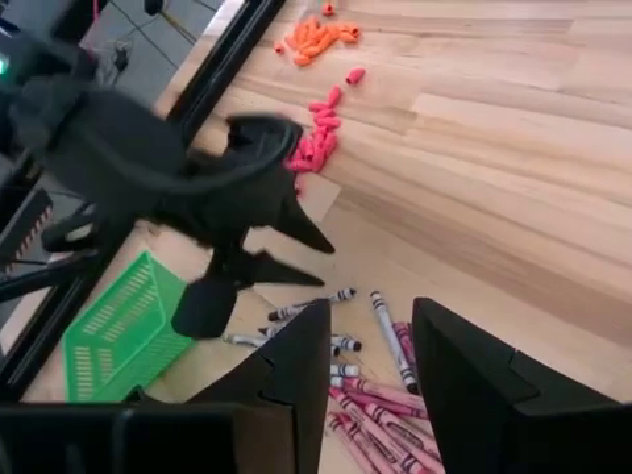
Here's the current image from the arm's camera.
If this picture were rotated 90 degrees counterclockwise, which of the pink crayon at (x=393, y=394) or the grey-white crayon at (x=381, y=308) would be further left?
A. the pink crayon
B. the grey-white crayon
B
If this photo were rotated 180 degrees, which would then sit nearer the top edge, the grey-white crayon at (x=381, y=308) or the red crayon at (x=362, y=399)?
A. the grey-white crayon
B. the red crayon
B
